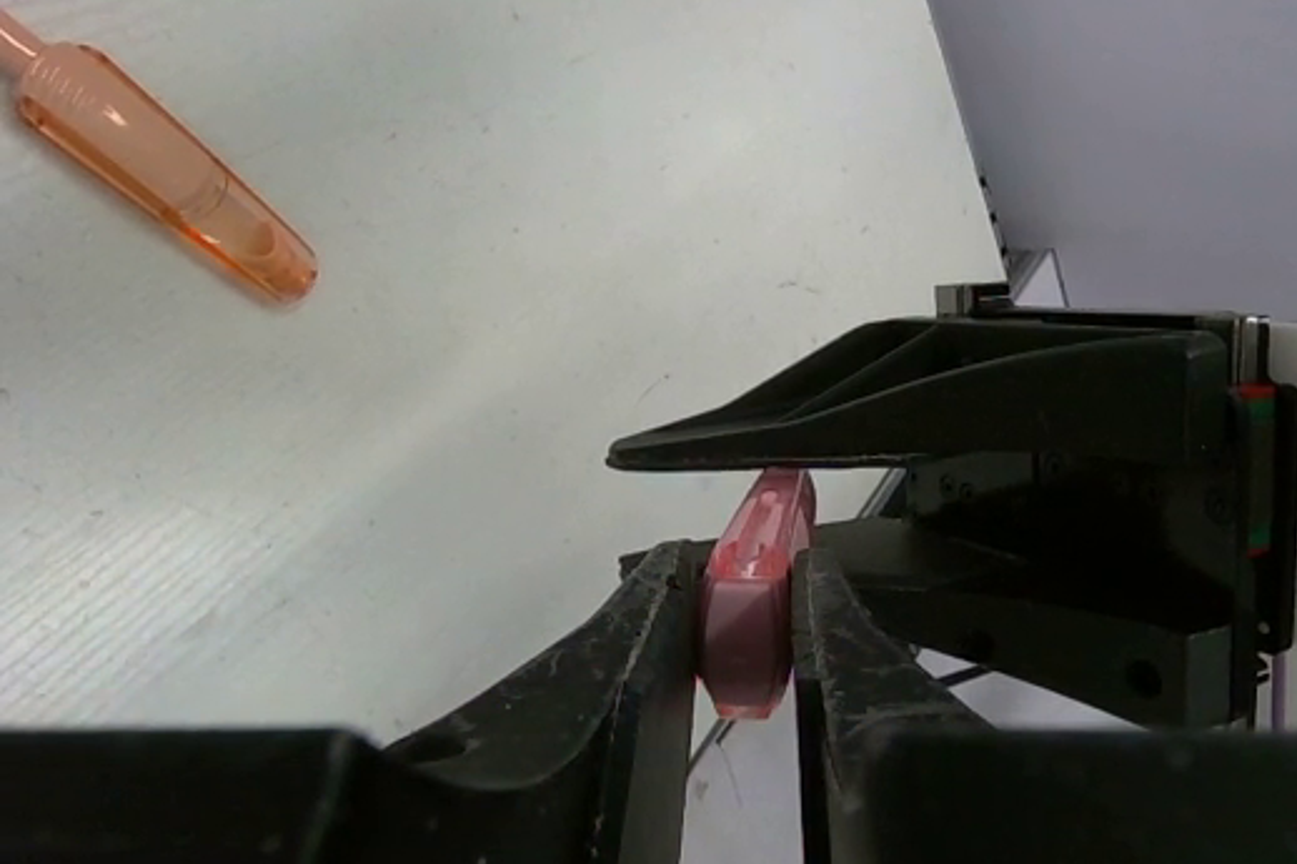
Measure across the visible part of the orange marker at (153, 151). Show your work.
True span ~ 2.4 cm
Endpoints: (123, 192), (176, 122)
Apparent span = sqrt((176 - 123)**2 + (192 - 122)**2) = 88 px
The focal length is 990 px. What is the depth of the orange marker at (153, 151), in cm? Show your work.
Depth = focal length * true span / apparent span = 990 * 2.4 / 88 = 27.0 cm
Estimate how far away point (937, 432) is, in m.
0.19
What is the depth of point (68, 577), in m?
0.27
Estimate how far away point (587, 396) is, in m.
0.41
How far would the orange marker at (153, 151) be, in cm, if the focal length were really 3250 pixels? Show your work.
Depth = focal length * true span / apparent span = 3250 * 2.4 / 88 = 88.6 cm
